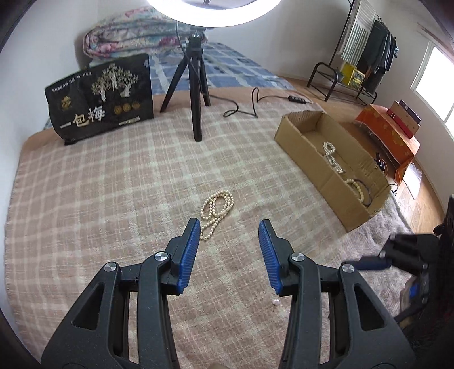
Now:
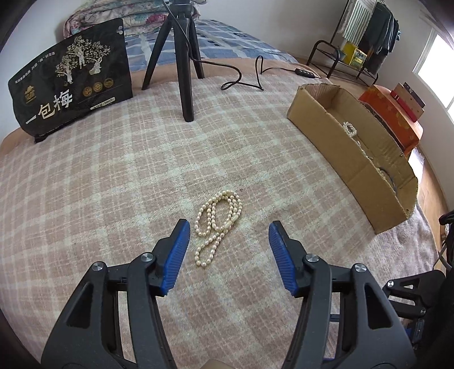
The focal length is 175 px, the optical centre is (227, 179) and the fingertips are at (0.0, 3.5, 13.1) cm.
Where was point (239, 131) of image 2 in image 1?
[235, 150]
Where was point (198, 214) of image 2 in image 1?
[203, 205]
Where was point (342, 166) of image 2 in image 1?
[315, 177]
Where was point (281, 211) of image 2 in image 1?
[262, 207]
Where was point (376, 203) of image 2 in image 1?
[344, 207]
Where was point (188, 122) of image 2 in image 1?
[198, 142]
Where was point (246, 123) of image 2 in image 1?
[241, 144]
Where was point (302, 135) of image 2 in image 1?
[285, 153]
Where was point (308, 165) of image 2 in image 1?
[287, 176]
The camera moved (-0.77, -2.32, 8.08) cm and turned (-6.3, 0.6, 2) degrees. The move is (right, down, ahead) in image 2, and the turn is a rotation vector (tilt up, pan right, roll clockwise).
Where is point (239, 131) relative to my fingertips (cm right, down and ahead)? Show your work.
Match in image 1: (235, 150)
Lens distortion: small
Corrected for the turn = (235, 150) rotated by (6.3, -0.6, -2) degrees = (232, 130)
Disparity in x = 232 - 239 = -7 px, too small to triangulate
Depth ~ 23.5 cm
Right of the camera = (x - centre x) * depth / focal length = (239 - 227) * 23.5 / 175 = 1.6 cm
Down from the camera = (y - centre y) * depth / focal length = (131 - 179) * 23.5 / 175 = -6.4 cm
Offset = (right, down, depth) - fingertips = (1.6, -6.4, 23.5) - (0.0, 3.5, 13.1) = (1.6, -9.9, 10.4) cm
If I closed now, would that point be between the fingertips? no
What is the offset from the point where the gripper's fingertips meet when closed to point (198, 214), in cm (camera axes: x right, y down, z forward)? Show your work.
Match in image 1: (203, 205)
Lens distortion: small
Corrected for the turn = (203, 205) rotated by (6.3, -0.6, -2) degrees = (202, 186)
Disparity in y = 186 - 214 = -28 px
Pixels from centre = 186 - 179 = 7 px
Depth = (focal length * move down - pixels from centre * move ahead) / disparity = (175 * (-2.32) - 7 * 8.08) / (-28) = (-406 - 56.56) / (-28) = -462.56 / (-28) = 16.5 cm
Right of the camera ~ -2.9 cm
Down from the camera ~ 3.4 cm
Offset = (right, down, depth) - fingertips = (-2.9, 3.4, 16.5) - (0.0, 3.5, 13.1) = (-2.9, -0.1, 3.4) cm
If I closed now, would that point be between the fingertips? no
